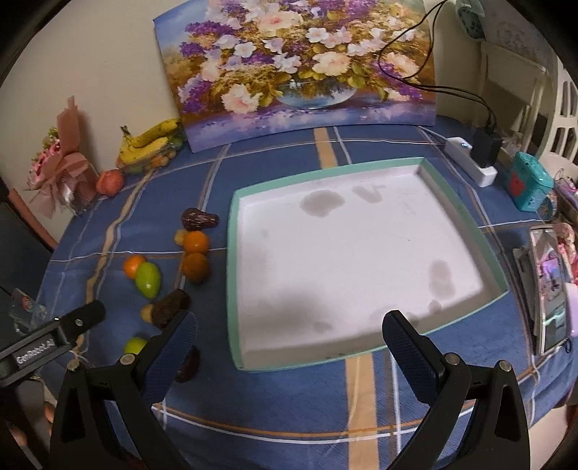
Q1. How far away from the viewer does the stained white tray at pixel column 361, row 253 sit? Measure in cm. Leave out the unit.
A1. 23.2

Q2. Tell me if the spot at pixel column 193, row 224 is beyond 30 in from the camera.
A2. no

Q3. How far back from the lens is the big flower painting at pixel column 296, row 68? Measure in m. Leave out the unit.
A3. 0.325

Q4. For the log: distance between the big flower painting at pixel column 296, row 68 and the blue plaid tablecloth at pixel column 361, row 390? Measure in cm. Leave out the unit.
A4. 50.3

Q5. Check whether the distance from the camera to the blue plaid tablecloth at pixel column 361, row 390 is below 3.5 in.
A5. no

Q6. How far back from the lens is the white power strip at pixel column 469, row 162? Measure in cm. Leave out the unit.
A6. 26.3

